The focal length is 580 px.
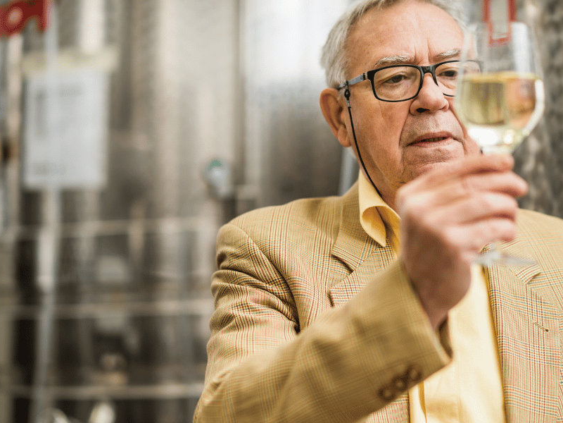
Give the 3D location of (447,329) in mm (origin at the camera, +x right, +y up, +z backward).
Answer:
(202, -143, -685)

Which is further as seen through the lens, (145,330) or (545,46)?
(145,330)

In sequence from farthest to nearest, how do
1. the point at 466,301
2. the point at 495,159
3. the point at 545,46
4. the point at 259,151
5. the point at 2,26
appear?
the point at 2,26
the point at 259,151
the point at 545,46
the point at 466,301
the point at 495,159

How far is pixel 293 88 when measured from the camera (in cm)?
207

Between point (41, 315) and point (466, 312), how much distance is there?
1.92 metres

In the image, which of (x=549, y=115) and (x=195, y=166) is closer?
(x=549, y=115)

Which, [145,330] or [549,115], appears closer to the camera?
[549,115]

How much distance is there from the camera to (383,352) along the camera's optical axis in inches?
26.5

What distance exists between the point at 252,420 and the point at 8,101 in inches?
87.2

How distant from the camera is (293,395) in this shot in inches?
29.3

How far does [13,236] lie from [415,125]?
2.01 m

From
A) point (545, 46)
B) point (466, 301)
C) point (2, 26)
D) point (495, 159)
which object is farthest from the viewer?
point (2, 26)

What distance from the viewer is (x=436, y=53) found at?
3.56 feet

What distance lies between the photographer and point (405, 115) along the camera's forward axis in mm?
1090

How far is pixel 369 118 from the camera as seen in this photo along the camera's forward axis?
3.82 ft

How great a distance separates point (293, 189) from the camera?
2060mm

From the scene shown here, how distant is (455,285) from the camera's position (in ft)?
2.04

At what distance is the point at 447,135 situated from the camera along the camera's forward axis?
1.03m

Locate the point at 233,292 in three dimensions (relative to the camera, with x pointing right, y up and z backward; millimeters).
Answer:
(-90, -154, -1101)

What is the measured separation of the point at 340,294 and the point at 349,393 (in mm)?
374

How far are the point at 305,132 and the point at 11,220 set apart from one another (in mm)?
1344

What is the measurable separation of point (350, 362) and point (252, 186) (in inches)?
62.3

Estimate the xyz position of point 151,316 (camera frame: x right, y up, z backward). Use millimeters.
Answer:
(-492, -401, -2243)
